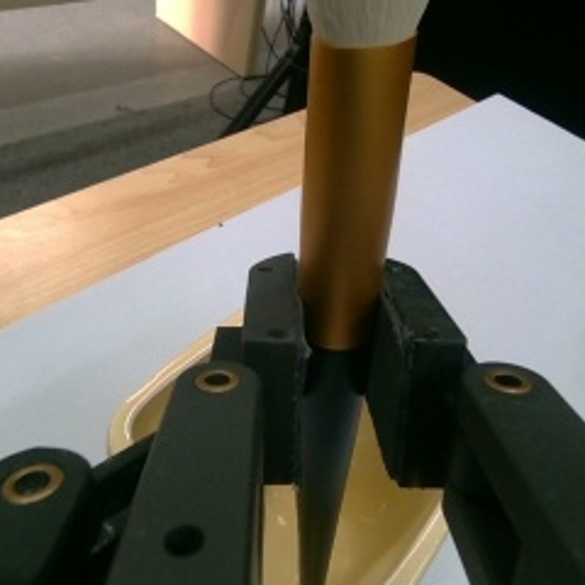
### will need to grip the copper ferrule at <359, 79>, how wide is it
14 mm.

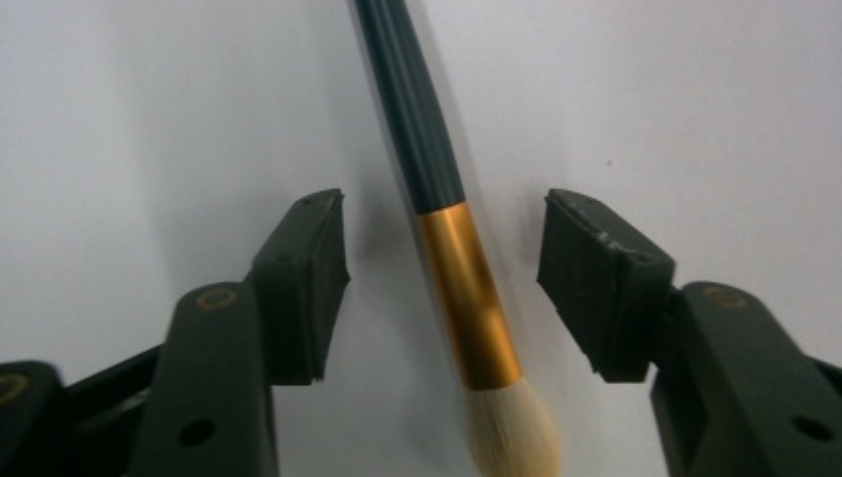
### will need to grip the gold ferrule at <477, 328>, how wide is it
14 mm.

